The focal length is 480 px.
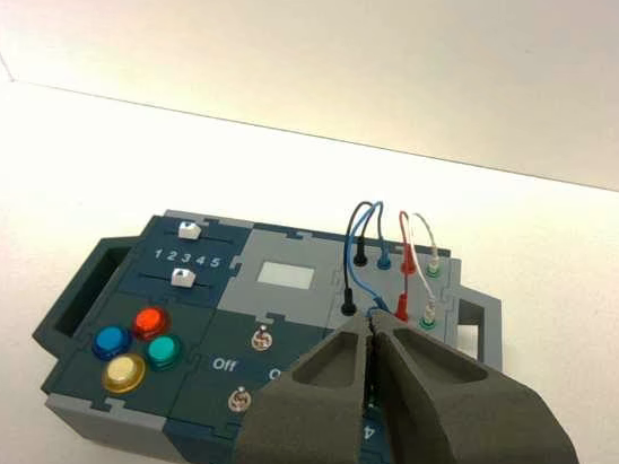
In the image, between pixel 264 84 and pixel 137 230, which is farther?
pixel 264 84

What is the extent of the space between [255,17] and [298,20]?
0.061m

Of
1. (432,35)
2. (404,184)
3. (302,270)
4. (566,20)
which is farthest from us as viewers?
(404,184)

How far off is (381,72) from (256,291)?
0.354 m

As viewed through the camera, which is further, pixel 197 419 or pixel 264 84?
pixel 264 84

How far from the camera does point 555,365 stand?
456 millimetres

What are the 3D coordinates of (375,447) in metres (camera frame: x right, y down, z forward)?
(0.047, 0.153, 0.332)

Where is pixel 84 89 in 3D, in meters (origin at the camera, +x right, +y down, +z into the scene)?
(-0.386, -0.245, 0.859)

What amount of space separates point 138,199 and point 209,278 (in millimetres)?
273

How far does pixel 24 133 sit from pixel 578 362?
0.844m

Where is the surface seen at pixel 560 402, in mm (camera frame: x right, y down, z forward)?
(236, 161, 430)

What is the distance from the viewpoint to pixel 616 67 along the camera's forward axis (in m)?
0.517

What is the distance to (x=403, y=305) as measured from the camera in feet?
1.302

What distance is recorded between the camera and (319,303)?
16.63 inches

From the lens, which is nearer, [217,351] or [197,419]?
[197,419]

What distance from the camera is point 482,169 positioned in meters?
0.663

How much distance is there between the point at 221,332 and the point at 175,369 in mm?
47

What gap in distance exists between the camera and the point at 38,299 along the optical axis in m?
0.563

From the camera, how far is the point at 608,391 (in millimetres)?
432

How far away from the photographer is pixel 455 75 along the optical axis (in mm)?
591

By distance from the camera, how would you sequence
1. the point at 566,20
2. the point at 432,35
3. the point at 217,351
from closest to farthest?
the point at 217,351 → the point at 566,20 → the point at 432,35

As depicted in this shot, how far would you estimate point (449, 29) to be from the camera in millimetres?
559

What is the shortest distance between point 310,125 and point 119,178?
285 mm
